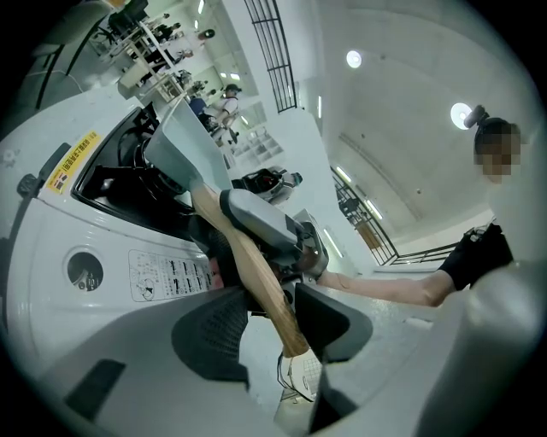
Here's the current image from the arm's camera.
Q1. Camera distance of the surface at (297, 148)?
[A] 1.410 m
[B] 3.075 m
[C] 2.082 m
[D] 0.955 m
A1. [B]

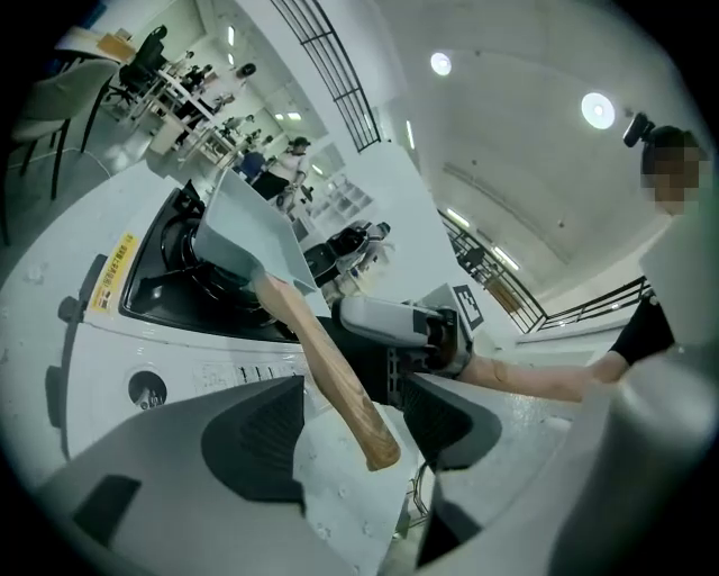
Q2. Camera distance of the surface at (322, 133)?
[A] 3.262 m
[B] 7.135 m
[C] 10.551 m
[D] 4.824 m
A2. [A]

